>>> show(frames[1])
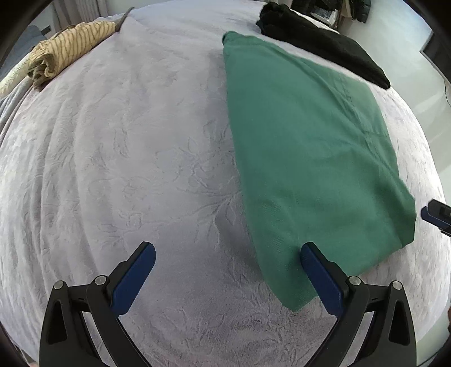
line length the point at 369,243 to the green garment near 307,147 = 0.13 meters
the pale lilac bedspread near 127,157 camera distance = 0.19 meters
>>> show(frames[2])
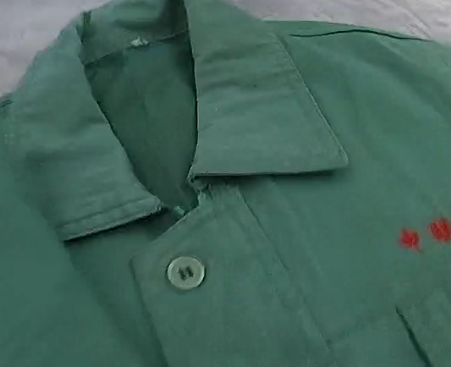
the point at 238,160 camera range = 0.20 meters
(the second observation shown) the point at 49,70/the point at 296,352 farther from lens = The point at 49,70
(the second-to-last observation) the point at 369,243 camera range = 0.14 meters
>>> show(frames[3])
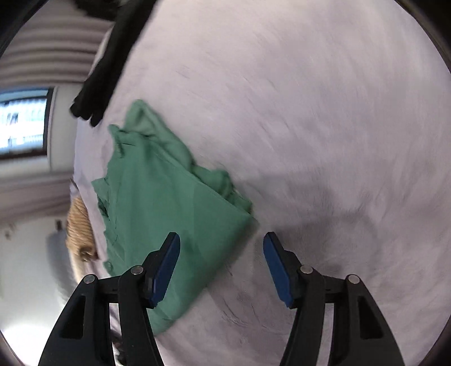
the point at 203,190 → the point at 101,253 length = 0.82 meters
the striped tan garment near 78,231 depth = 0.67 meters
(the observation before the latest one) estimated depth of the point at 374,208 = 0.18 meters
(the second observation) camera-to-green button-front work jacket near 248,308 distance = 0.15 meters
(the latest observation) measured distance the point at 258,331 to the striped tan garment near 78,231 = 0.97 meters
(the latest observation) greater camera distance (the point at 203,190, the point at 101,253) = The point at 101,253
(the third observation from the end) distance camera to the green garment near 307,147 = 0.15 meters
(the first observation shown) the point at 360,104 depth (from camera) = 0.17 meters
